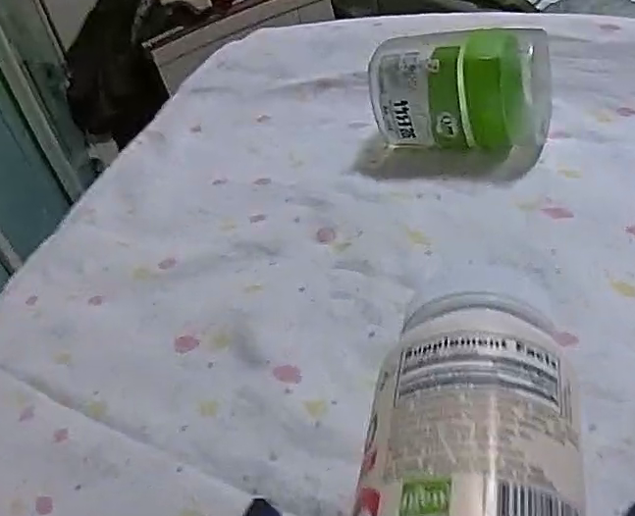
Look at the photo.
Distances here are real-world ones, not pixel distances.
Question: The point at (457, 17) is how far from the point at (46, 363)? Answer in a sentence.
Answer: From the point at (46, 363) to the point at (457, 17) it is 29.8 centimeters.

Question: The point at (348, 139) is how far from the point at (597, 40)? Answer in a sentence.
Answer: From the point at (597, 40) to the point at (348, 139) it is 14.2 centimeters.

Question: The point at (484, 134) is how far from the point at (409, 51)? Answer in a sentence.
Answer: From the point at (409, 51) to the point at (484, 134) it is 4.9 centimeters.

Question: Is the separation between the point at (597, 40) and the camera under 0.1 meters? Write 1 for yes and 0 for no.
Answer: 0

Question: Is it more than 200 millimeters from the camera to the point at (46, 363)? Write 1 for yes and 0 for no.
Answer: 1

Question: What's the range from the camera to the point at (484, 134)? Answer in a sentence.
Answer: From the lens, the point at (484, 134) is about 24.8 centimeters away.

